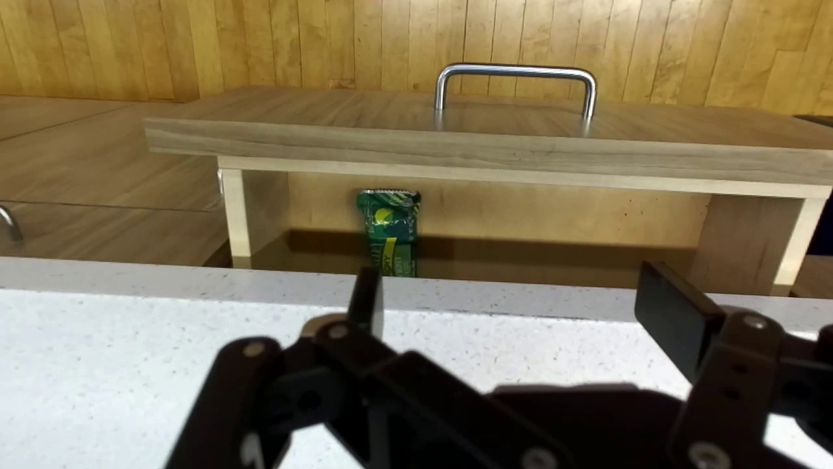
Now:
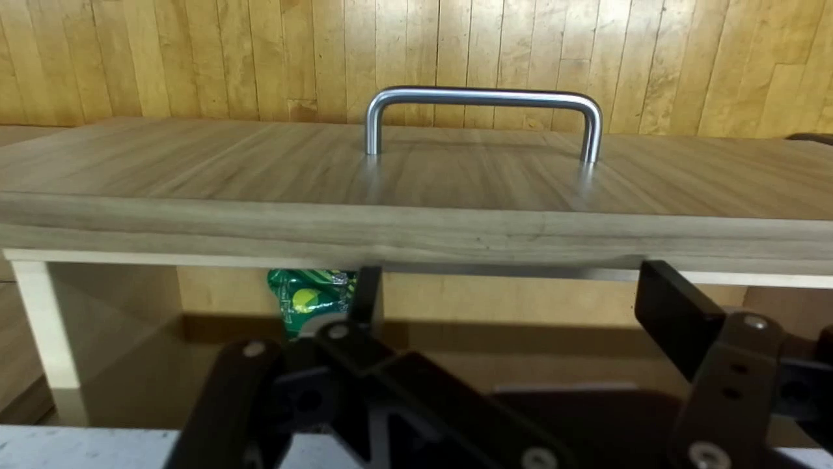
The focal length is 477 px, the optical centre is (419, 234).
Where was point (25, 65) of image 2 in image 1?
[99, 46]
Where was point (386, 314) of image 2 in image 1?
[438, 231]
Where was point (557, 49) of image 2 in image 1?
[574, 35]
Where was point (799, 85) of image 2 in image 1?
[798, 70]
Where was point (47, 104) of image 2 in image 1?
[116, 81]
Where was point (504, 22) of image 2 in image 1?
[526, 10]
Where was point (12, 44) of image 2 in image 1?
[88, 27]
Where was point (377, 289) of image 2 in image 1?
on the gripper
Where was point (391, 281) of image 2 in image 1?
[443, 206]
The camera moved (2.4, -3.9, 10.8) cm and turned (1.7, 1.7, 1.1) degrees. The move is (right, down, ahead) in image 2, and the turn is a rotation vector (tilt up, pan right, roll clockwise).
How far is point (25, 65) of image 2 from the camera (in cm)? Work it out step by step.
In image 1: (99, 46)
Lens distortion: small
Without the rotation = (99, 46) rotated by (-1.7, -1.7, -1.1) degrees = (78, 65)
Disparity in x = 78 - 25 = 53 px
Pixels from centre = 78 - 419 = -341 px
Depth = (focal length * move right - pixels from centre * move ahead) / disparity = (477 * 2.4 - (-341) * 10.8) / 53 = (1144.8 - (-3682.8)) / 53 = 4827.6 / 53 = 91.1 cm
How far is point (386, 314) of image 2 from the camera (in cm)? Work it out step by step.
In image 1: (438, 231)
Lens distortion: small
Without the rotation = (438, 231) rotated by (-1.7, -1.7, -1.1) degrees = (424, 245)
Disparity in y = 245 - 314 = -69 px
Pixels from centre = 245 - 234 = 11 px
Depth = (focal length * move down - pixels from centre * move ahead) / disparity = (477 * (-3.9) - 11 * 10.8) / (-69) = (-1860.3 - 118.8) / (-69) = -1979.1 / (-69) = 28.7 cm
